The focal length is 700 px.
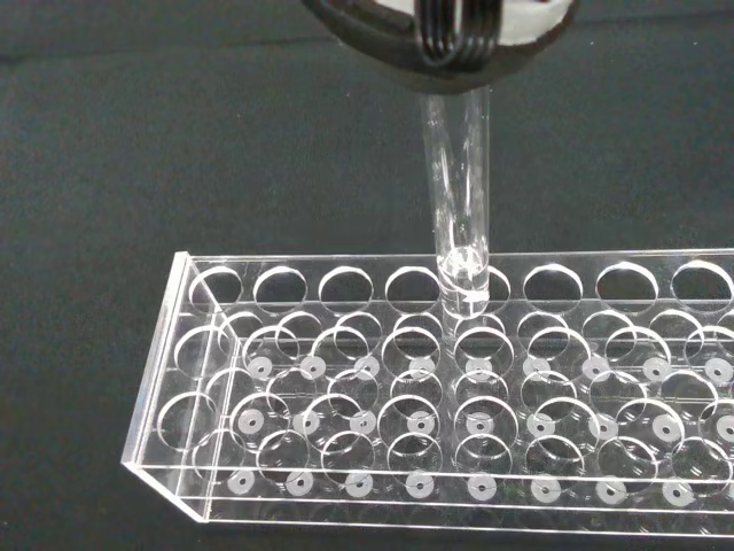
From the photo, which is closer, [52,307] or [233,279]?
[233,279]

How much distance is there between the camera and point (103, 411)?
0.311 meters

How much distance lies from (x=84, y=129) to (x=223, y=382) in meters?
0.206

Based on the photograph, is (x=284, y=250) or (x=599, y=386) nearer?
(x=599, y=386)

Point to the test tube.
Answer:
[457, 201]

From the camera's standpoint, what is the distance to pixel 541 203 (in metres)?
0.341

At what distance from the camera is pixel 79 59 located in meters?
0.441

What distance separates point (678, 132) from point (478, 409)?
18.1 cm

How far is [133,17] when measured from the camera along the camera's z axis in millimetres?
456

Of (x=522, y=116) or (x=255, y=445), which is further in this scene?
(x=522, y=116)

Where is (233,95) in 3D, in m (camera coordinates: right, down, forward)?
(-0.079, -0.105, 0.406)

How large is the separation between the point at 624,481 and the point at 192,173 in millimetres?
259

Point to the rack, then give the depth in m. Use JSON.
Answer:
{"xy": [435, 392], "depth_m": 0.288}

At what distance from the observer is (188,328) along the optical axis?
25.2cm

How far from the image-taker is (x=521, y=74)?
0.388 meters

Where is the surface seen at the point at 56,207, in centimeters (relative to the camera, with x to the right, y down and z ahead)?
(-16.7, -3.7, 37.7)

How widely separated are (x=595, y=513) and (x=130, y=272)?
0.238 metres

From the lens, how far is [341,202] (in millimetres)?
356

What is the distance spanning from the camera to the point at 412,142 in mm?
371
